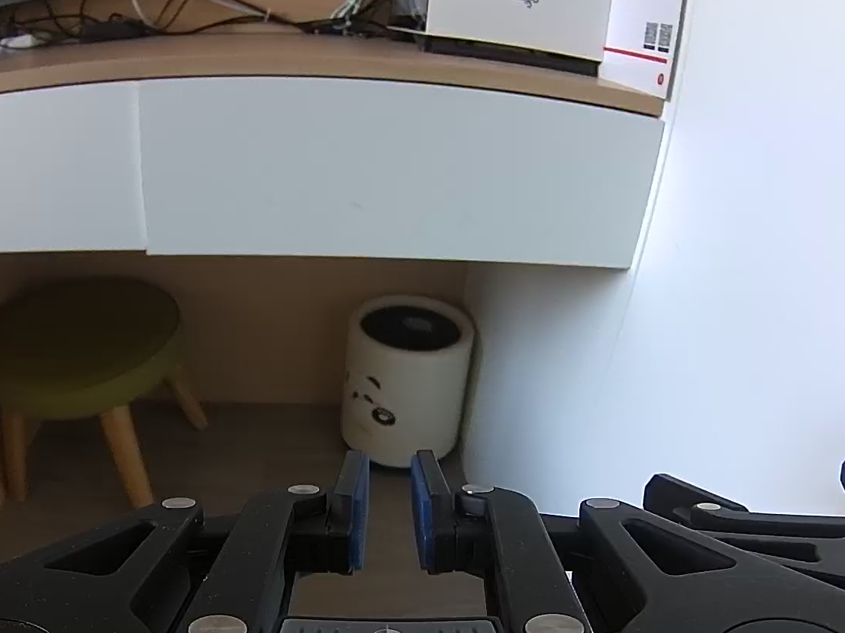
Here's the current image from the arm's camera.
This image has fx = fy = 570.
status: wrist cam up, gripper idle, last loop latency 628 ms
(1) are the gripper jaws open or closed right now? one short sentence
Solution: The gripper jaws are open.
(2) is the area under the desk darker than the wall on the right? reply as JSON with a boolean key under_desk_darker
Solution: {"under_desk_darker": true}
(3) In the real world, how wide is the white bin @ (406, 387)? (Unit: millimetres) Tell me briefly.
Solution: Close to 261 millimetres.
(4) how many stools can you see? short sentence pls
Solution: There is one stool in view.
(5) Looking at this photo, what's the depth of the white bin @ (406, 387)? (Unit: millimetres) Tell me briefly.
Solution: Looks like 1130 millimetres.
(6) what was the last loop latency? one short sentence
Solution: The last loop latency was 628 ms.
